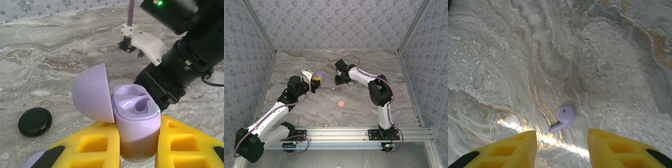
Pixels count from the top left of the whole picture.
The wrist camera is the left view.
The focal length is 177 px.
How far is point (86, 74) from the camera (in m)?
0.079
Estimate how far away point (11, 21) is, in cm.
46.4
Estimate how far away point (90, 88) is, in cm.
7.1
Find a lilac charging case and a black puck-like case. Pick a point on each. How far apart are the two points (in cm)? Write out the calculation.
Lilac charging case: pixel (136, 112), depth ≈ 8.1 cm
Black puck-like case: pixel (35, 122), depth ≈ 27.9 cm
Difference across the image ≈ 17.7 cm
Depth difference = 27.9 - 8.1 = 19.8 cm
Distance = √(difference across the image² + depth difference²) = √(17.7² + 19.8²) = 26.6 cm
